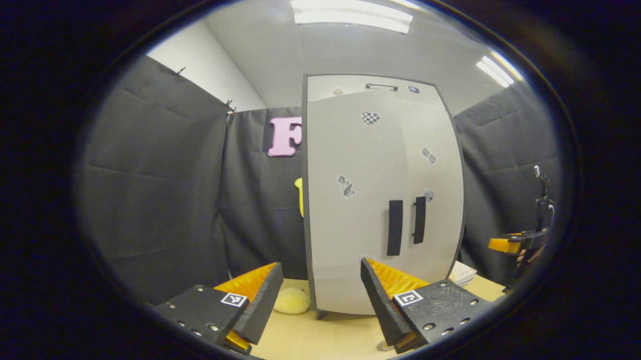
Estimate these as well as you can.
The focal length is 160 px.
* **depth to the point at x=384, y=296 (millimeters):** 71
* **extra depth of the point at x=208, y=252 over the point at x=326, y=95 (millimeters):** 159
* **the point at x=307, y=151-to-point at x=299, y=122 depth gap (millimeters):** 590
